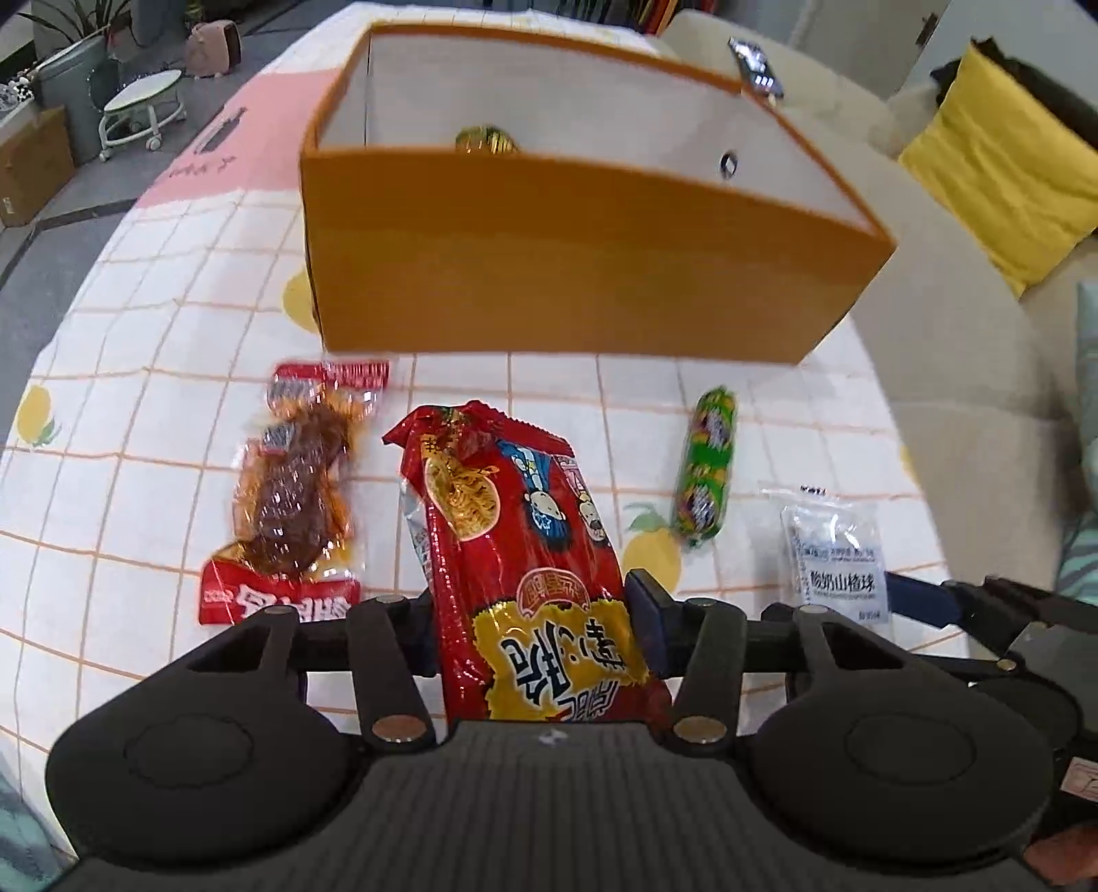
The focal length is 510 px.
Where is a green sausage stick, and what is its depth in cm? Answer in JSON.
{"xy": [703, 478], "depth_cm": 22.7}
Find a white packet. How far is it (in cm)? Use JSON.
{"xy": [832, 540], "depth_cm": 20.4}
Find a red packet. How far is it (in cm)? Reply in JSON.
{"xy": [508, 537], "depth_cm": 12.4}
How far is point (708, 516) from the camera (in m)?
0.216
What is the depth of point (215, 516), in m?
0.186
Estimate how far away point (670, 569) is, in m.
0.224
